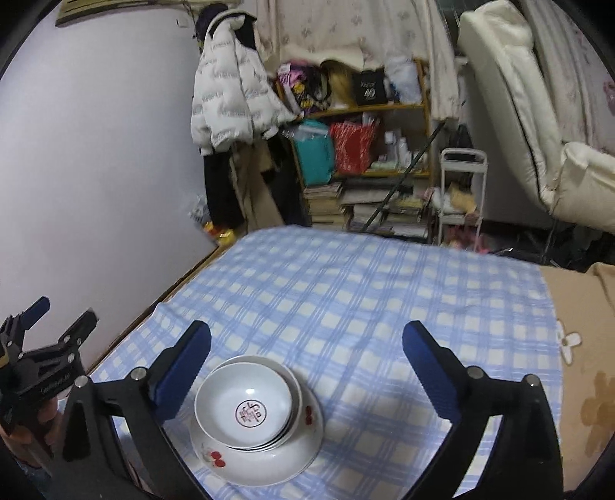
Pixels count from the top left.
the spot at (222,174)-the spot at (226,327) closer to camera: the spot at (226,327)
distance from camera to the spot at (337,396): 290 mm
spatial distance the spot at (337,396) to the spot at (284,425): 102 mm
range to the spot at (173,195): 1191 mm
